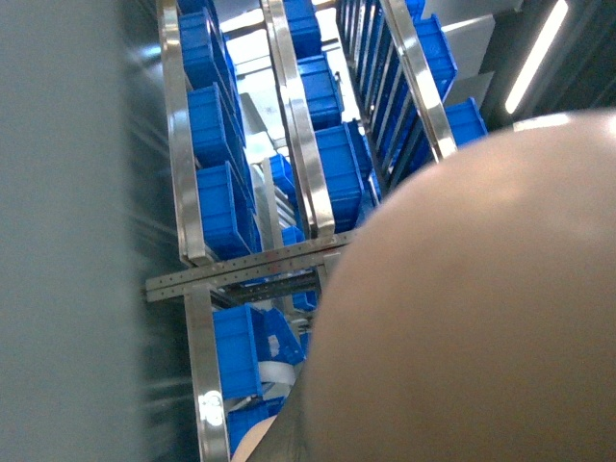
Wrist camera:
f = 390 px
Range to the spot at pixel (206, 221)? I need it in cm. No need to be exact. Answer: 166
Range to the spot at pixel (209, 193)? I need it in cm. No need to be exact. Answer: 170
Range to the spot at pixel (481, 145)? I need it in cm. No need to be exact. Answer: 7
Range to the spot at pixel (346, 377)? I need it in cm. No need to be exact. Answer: 6
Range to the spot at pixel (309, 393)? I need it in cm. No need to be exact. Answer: 7
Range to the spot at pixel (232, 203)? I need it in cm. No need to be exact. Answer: 166
